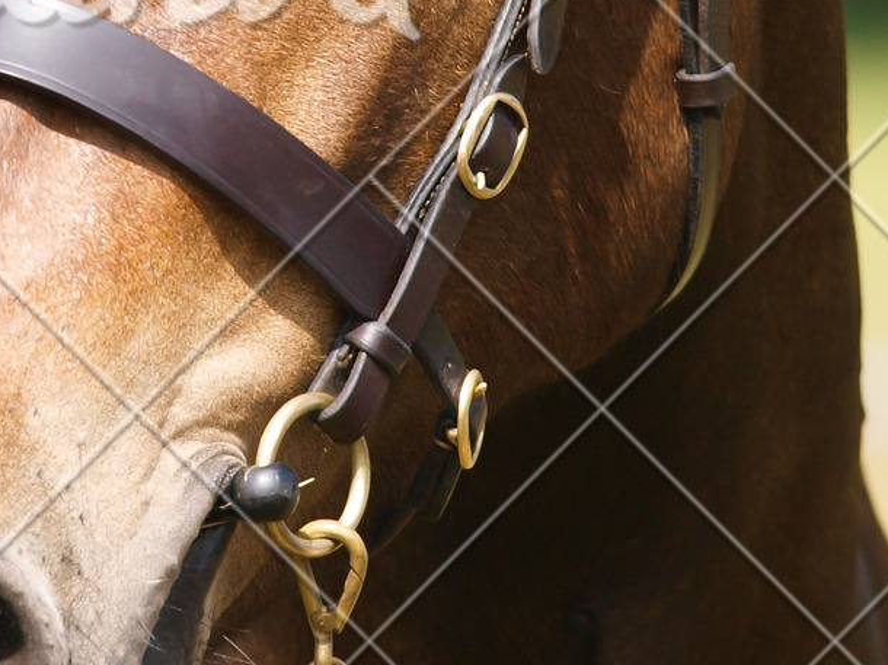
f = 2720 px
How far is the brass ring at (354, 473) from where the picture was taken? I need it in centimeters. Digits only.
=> 93.2
